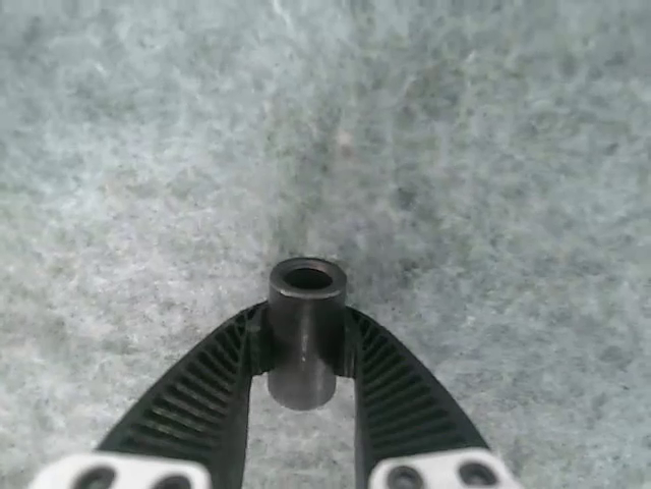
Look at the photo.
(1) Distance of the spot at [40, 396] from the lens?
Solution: 14.7 cm
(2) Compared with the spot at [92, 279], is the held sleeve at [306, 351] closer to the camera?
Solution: yep
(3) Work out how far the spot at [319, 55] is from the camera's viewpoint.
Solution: 11.7 cm
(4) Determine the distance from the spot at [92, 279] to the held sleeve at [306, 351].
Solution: 7.1 cm
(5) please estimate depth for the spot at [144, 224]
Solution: 13.0 cm
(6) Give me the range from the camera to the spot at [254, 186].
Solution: 12.7 cm
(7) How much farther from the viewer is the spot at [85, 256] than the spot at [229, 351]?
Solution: 2.6 cm
